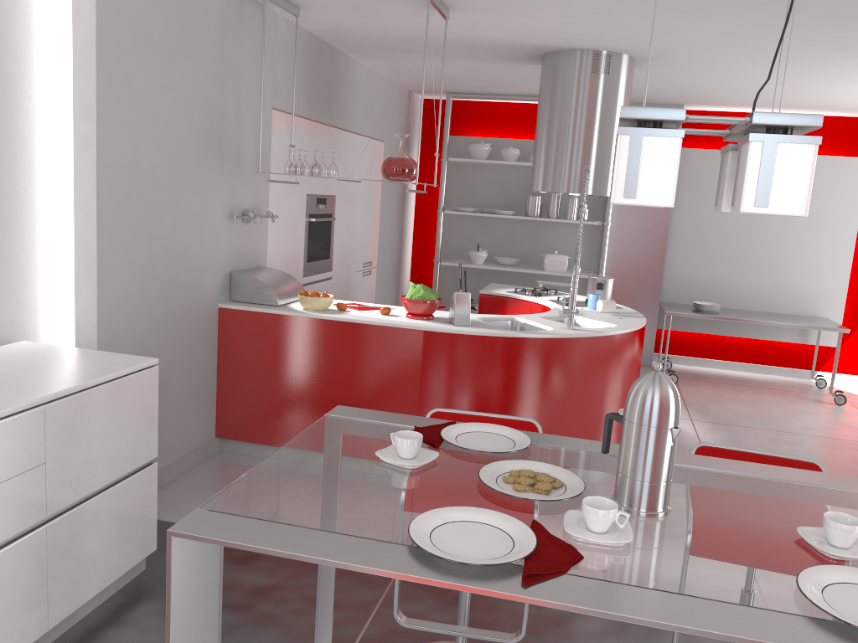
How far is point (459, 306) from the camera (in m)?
4.046
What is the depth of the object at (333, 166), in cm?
418.8
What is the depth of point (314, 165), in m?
4.094
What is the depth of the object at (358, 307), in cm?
443.7
